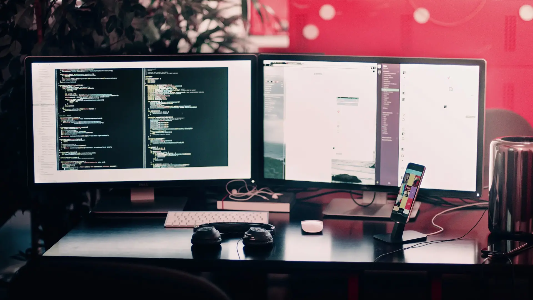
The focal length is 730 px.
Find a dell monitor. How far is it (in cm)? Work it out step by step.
Position in the image: (140, 120)
Edges: (28, 123), (252, 115)
Size in the image = √((252 - 28)² + (123 - 115)²) = 224 px
True size ≈ 60.6 cm
Depth = focal length × true size / size in the image = 730 × 60.6 / 224 = 197.5 cm
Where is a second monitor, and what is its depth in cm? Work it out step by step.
Position in the image: (372, 122)
Edges: (263, 117), (482, 128)
Size in the image = √((482 - 263)² + (128 - 117)²) = 219 px
True size ≈ 57.7 cm
Depth = focal length × true size / size in the image = 730 × 57.7 / 219 = 192.3 cm
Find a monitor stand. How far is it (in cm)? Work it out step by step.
Position in the image: (367, 212)
Edges: (323, 210), (419, 206)
Size in the image = √((419 - 323)² + (210 - 206)²) = 96 px
True size ≈ 26.2 cm
Depth = focal length × true size / size in the image = 730 × 26.2 / 96 = 199.2 cm
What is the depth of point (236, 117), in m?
1.997
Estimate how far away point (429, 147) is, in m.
1.887
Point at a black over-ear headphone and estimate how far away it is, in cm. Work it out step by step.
Position in the image: (247, 229)
Edges: (193, 234), (275, 232)
Size in the image = √((275 - 193)² + (234 - 232)²) = 82 px
True size ≈ 19.5 cm
Depth = focal length × true size / size in the image = 730 × 19.5 / 82 = 173.6 cm
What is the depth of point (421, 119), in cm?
188.6
